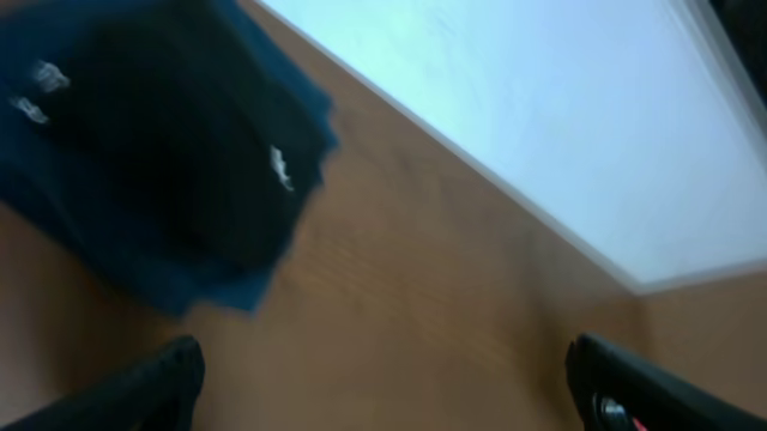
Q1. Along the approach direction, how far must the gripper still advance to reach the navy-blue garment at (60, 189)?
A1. Close to 16.2 centimetres.

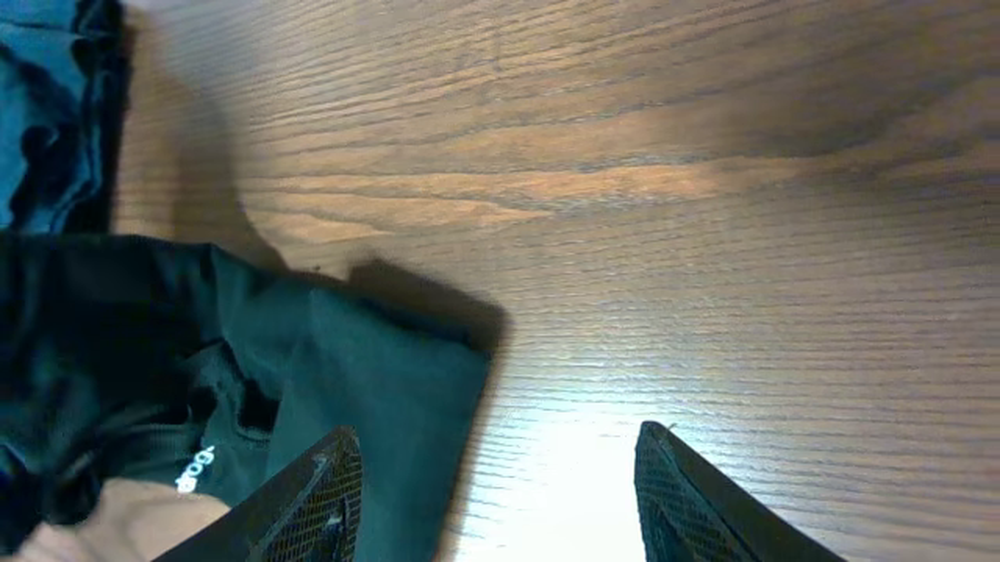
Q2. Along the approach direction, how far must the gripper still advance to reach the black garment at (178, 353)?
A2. Close to 18.9 centimetres.

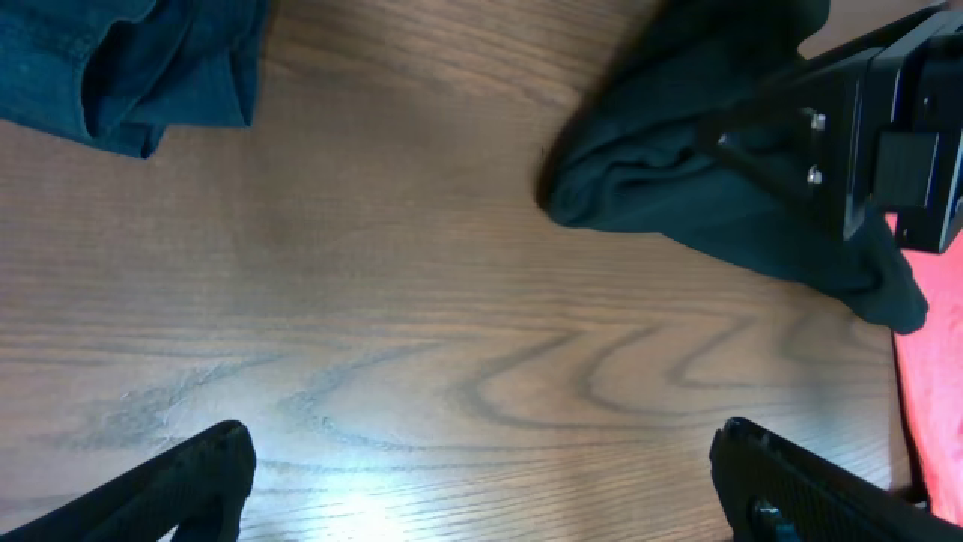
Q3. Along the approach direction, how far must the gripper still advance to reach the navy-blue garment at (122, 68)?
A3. Close to 18.8 centimetres.

